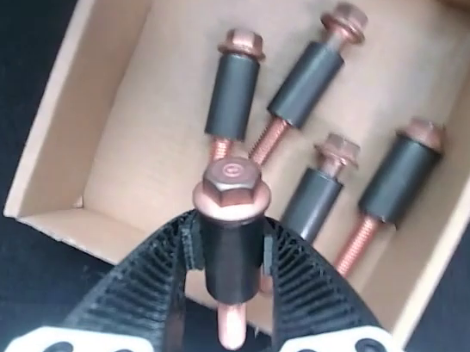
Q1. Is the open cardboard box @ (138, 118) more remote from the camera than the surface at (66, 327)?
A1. yes

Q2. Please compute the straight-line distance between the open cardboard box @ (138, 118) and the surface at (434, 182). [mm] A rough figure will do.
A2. 129 millimeters

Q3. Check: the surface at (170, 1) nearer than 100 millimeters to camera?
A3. no

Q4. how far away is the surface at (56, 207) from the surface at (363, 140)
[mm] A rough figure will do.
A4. 135 millimeters

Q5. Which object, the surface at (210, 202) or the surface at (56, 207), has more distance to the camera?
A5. the surface at (56, 207)

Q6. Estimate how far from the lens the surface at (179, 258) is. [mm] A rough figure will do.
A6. 108 millimeters

